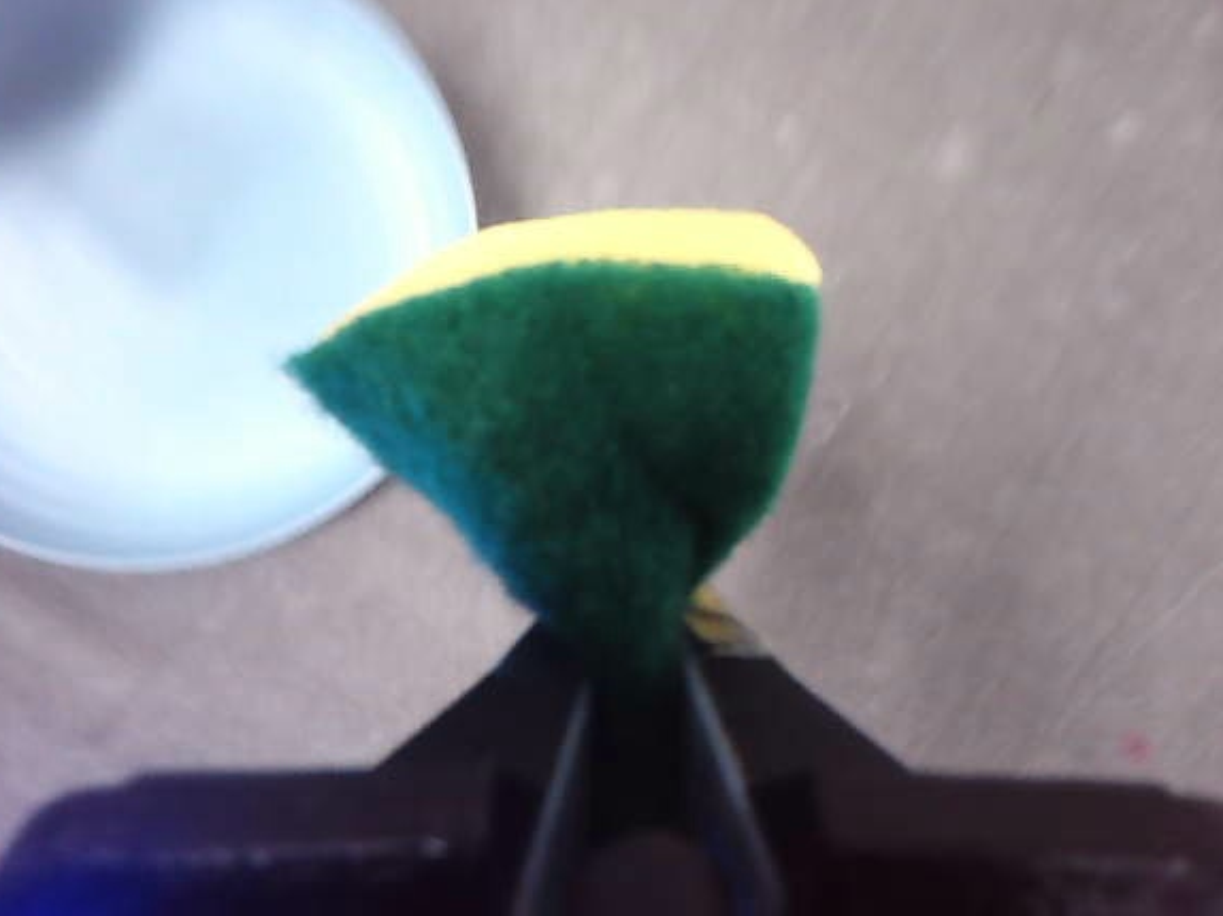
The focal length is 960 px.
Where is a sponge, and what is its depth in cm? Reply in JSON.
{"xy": [586, 382], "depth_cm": 10.1}
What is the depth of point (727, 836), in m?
0.079
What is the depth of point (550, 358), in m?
0.101
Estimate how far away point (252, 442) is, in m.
0.336
